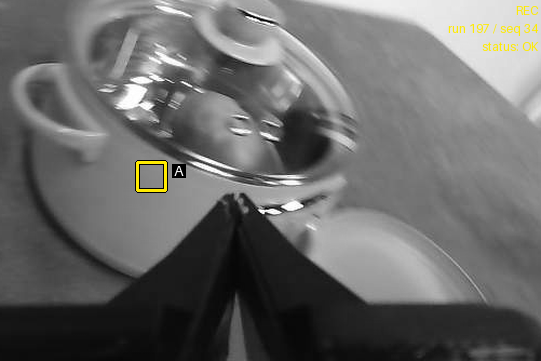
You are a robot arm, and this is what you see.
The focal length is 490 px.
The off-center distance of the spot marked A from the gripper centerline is 50 millimeters to the left.
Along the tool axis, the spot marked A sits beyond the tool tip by 146 millimeters.
